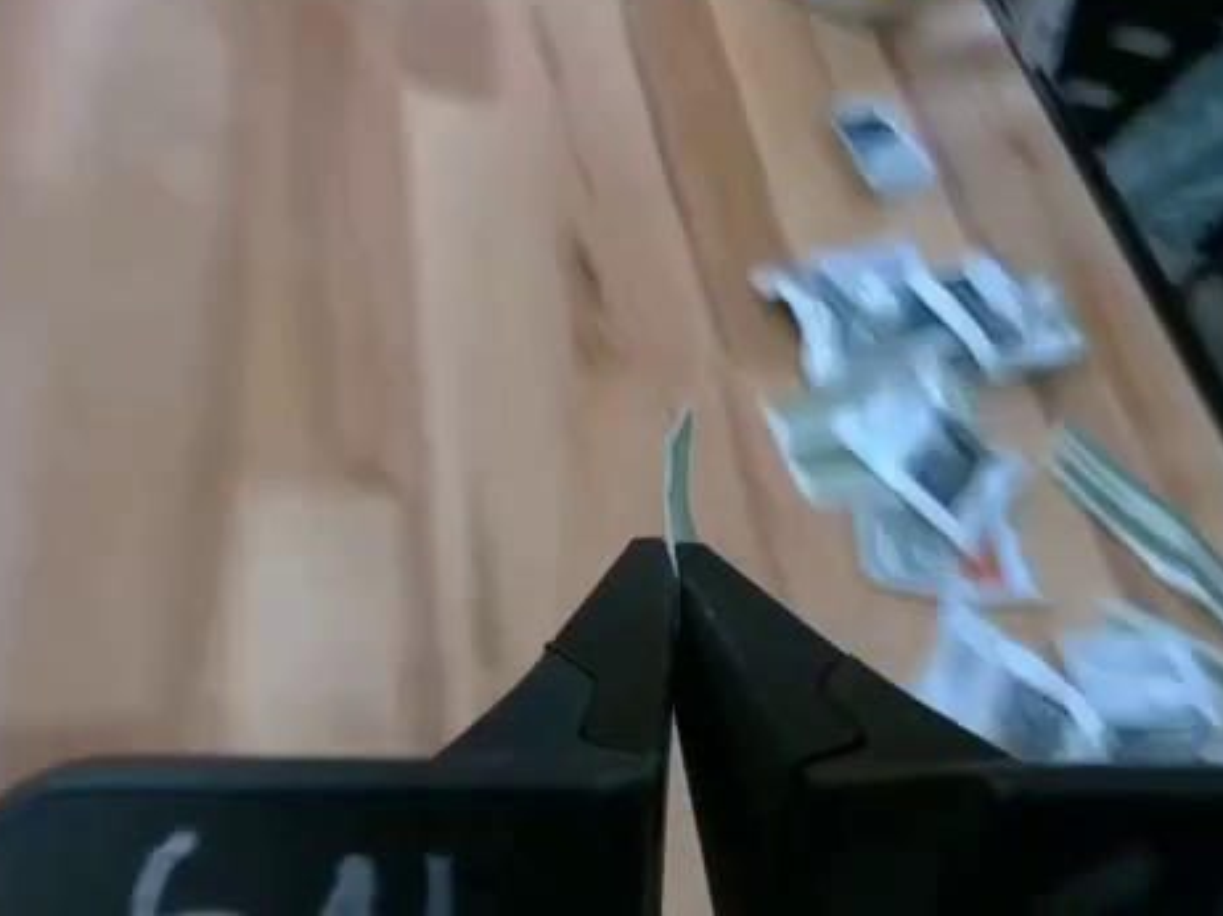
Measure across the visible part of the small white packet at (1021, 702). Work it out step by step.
True span ≈ 5.6 cm
Opposite edges: (936, 649), (1104, 754)
Span in pixels = sqrt((1104 - 936)^2 + (754 - 649)^2) = 198 px
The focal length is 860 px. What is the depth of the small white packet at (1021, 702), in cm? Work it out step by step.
Distance from the camera = focal length * true span / span in pixels = 860 * 5.6 / 198 = 24.3 cm
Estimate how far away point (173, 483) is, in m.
0.190
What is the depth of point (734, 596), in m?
0.089
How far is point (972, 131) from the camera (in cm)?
38.2
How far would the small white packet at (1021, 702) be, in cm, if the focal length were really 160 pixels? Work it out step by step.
Distance from the camera = focal length * true span / span in pixels = 160 * 5.6 / 198 = 4.5 cm
